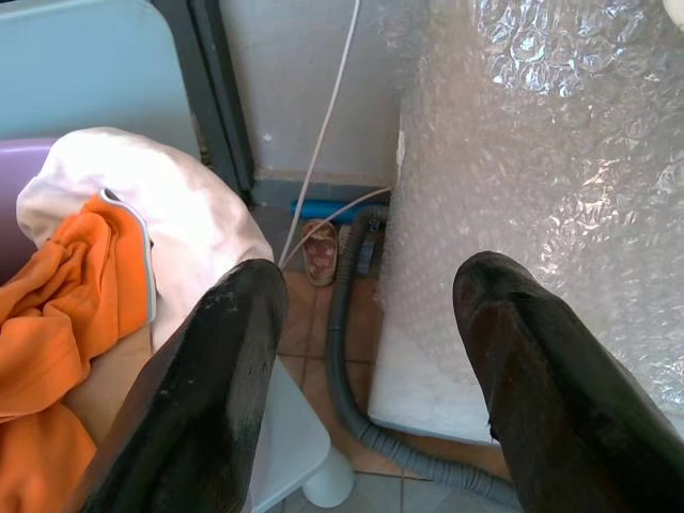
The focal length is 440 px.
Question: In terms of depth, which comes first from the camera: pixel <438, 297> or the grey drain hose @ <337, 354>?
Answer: Pixel <438, 297>.

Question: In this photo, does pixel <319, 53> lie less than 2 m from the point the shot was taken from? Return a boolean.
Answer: True

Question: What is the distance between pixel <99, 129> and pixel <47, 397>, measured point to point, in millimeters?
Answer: 173 mm.

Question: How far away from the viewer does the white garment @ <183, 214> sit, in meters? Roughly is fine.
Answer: 0.27 m.

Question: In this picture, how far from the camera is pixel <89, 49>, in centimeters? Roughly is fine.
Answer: 33 cm.

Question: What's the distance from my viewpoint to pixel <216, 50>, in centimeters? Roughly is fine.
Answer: 75 cm.

